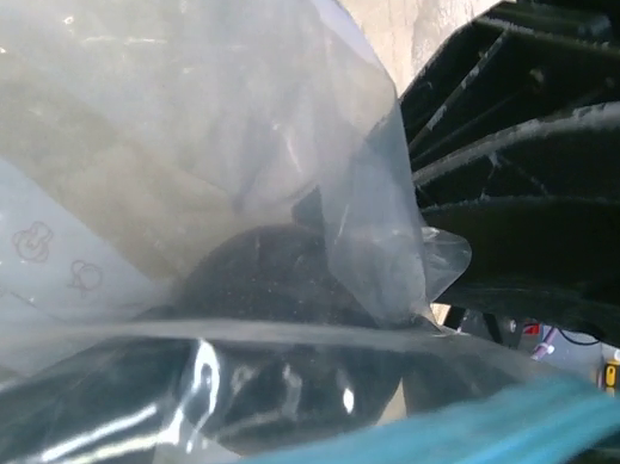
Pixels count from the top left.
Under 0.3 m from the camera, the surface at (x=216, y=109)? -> yes
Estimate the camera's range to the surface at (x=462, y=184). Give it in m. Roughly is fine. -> Approximately 0.12 m.
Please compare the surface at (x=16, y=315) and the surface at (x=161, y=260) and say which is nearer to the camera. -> the surface at (x=16, y=315)
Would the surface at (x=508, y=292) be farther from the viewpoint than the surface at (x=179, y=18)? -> no
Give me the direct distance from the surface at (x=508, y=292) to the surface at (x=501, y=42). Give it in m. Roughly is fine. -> Somewhere around 0.06 m.
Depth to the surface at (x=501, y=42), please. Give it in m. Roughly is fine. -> Looks like 0.13 m.
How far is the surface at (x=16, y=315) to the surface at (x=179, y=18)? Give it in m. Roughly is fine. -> ~0.10 m
